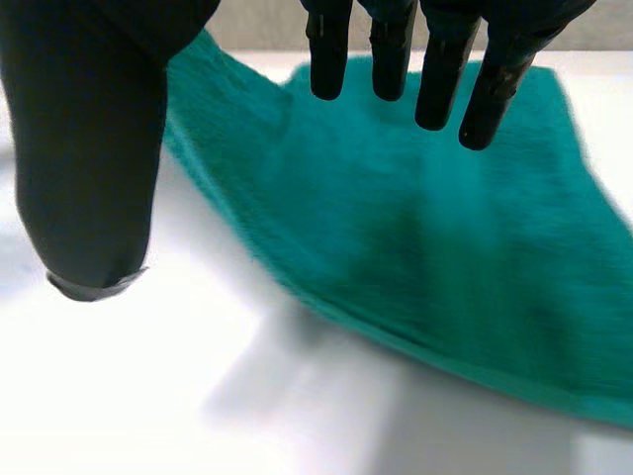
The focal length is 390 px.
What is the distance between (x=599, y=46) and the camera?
574 mm

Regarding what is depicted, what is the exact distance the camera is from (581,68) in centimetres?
50.2

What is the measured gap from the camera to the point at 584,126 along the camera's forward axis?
1.083 ft

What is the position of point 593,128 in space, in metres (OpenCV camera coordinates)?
(0.237, -0.090, 0.326)

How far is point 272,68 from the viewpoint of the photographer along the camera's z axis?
0.677m

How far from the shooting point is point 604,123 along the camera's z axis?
332 mm

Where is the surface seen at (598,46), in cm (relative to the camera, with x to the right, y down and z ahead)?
(42.5, -28.0, 57.4)

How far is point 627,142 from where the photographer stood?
0.294 m

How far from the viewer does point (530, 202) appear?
0.238 meters

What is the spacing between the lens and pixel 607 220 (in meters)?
0.217

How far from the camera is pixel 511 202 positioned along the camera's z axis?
0.241 meters

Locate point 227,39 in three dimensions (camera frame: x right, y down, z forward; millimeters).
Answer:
(-190, -435, 864)
